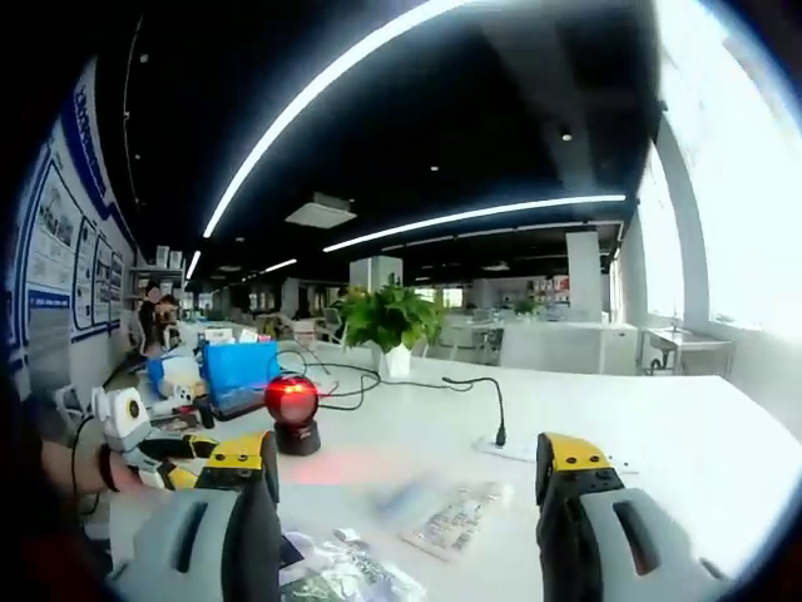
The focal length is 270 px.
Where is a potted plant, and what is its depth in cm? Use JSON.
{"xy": [391, 319], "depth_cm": 83.2}
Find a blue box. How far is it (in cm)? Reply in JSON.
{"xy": [238, 369], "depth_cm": 57.3}
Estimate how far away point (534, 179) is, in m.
2.94
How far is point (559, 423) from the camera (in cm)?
45.8
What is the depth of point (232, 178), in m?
2.40
